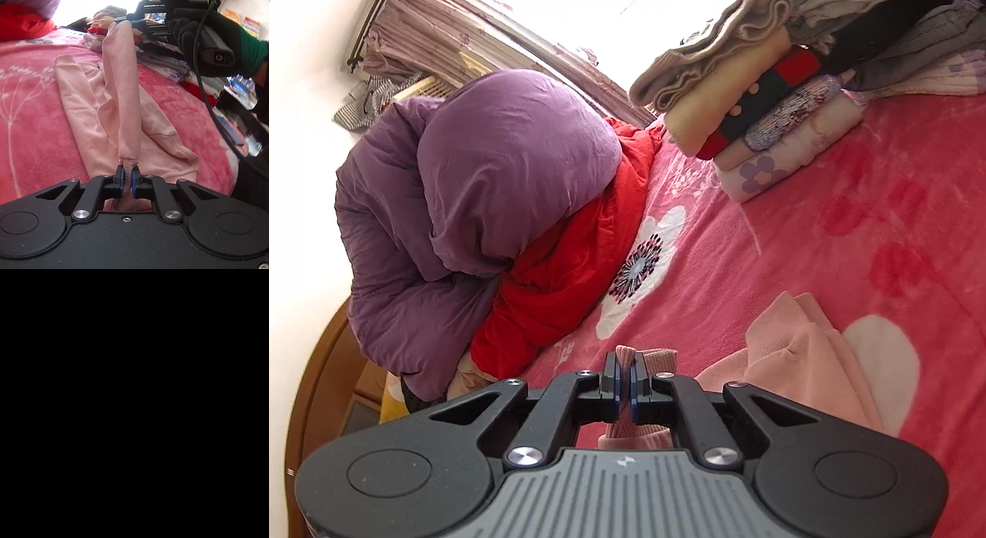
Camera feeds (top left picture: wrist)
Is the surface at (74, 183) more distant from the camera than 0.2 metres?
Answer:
No
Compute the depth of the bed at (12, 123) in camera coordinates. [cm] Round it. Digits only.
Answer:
14
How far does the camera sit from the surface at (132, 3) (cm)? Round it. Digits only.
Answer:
171
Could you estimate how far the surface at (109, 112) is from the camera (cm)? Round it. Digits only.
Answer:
22
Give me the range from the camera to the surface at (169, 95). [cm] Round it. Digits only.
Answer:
47
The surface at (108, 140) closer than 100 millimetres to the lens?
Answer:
No
